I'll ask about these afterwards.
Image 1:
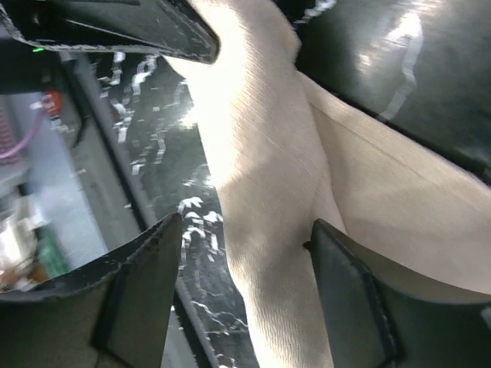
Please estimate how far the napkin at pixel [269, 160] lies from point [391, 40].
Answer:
About 6.3 cm.
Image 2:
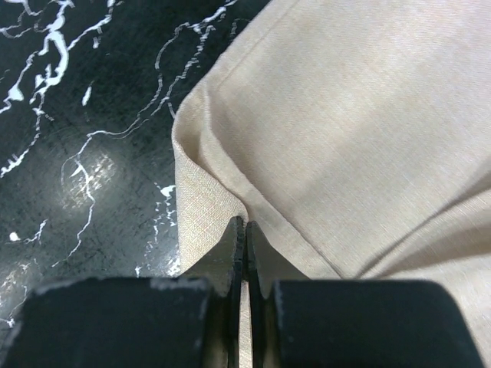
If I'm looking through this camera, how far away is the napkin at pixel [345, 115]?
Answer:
About 15.9 cm.
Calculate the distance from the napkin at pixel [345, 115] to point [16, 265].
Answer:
About 21.1 cm.
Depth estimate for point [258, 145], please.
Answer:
About 15.9 cm.
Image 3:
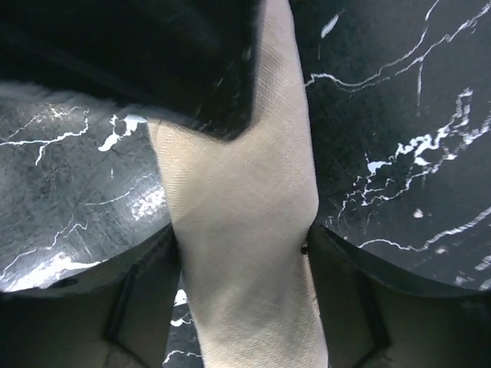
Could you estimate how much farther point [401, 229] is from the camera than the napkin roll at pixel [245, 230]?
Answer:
About 3.9 cm.
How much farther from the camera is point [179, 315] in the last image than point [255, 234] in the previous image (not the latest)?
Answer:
5.1 cm.
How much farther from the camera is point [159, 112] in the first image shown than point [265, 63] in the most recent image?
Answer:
14.6 cm.
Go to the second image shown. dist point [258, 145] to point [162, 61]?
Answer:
About 6.7 cm.
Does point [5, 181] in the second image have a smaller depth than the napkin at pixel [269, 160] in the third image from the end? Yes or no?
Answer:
No.
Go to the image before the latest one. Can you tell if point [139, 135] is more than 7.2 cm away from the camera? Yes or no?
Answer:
Yes.
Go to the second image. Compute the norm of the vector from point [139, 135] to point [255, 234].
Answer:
About 9.2 cm.
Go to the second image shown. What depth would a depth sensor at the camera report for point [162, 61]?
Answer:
About 15.9 cm.
